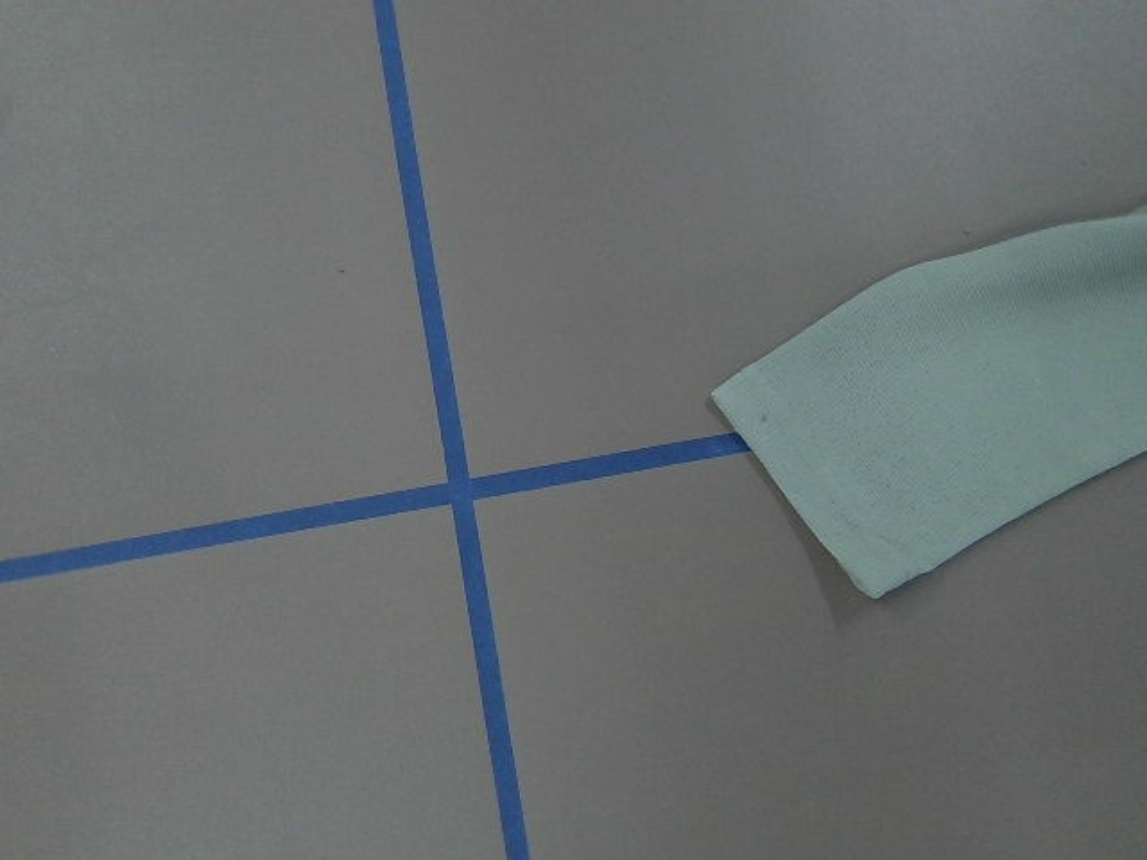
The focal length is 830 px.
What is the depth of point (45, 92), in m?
0.41
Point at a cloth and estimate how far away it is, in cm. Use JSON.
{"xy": [974, 386], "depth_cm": 38.8}
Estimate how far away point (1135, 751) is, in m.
0.37
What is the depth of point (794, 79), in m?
0.41
